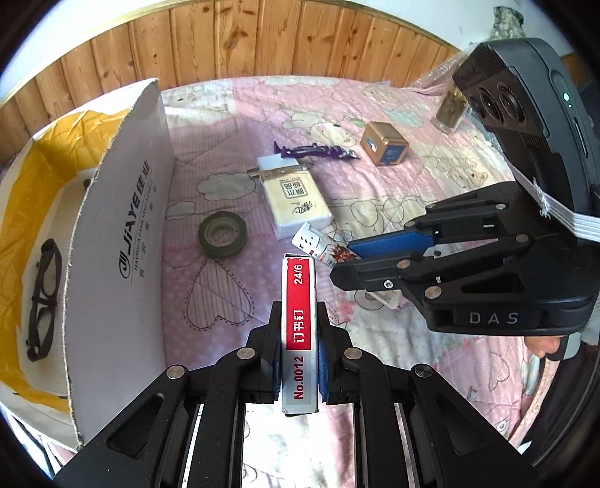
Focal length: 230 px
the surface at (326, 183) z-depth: 267 mm
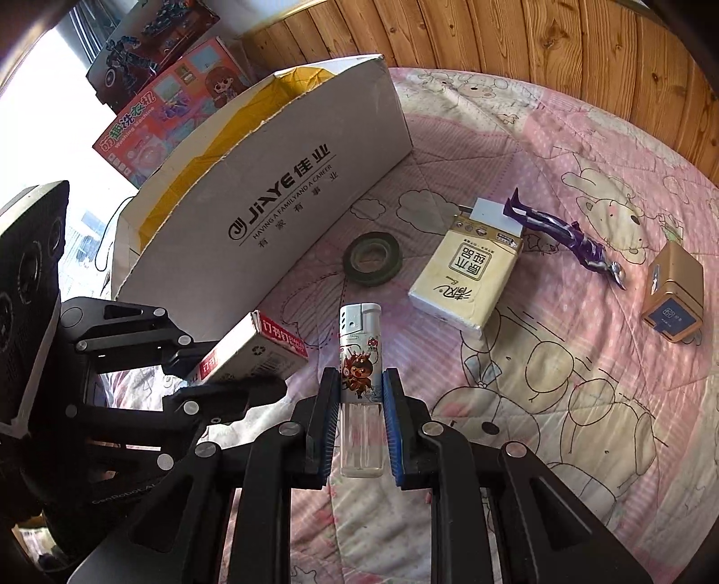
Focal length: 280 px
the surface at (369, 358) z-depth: 120 mm
